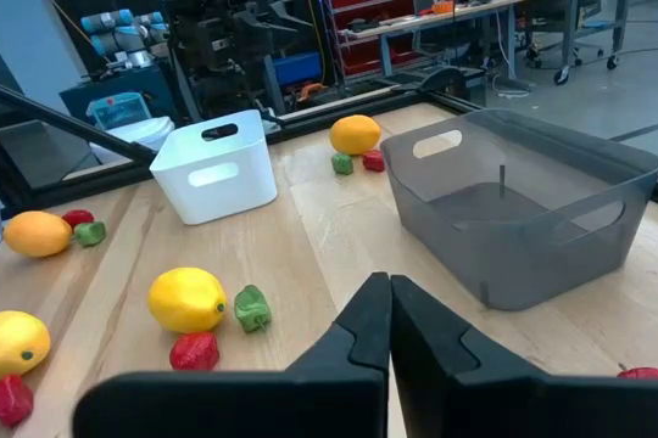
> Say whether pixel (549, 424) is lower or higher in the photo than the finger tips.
lower
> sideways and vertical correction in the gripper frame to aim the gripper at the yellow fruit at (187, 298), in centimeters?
left by 13.9 centimeters, down by 10.4 centimeters
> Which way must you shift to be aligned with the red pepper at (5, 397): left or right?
left
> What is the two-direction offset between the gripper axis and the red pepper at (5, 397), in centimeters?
left by 25.5 centimeters, down by 15.5 centimeters
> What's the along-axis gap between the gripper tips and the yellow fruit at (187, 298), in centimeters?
roughly 16.3 centimeters
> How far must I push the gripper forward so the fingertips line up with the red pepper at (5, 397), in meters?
roughly 0.116 meters
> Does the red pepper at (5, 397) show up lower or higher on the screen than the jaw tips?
lower
